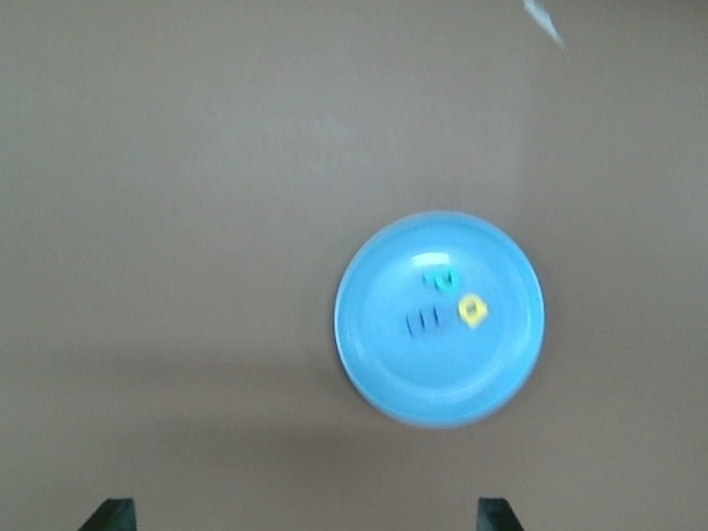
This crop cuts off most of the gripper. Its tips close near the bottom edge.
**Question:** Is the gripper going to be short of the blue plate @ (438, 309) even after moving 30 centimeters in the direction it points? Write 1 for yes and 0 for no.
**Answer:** 1

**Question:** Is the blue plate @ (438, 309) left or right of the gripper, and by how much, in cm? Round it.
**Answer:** right 10

